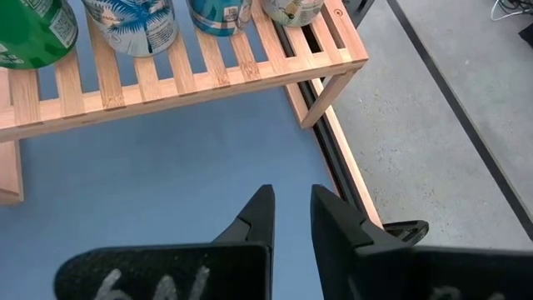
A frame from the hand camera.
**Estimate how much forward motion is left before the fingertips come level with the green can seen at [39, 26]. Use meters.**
Still 0.085 metres.

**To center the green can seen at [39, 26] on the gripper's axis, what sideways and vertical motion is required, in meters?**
The gripper should go 0.154 metres to the left and 0.070 metres up.

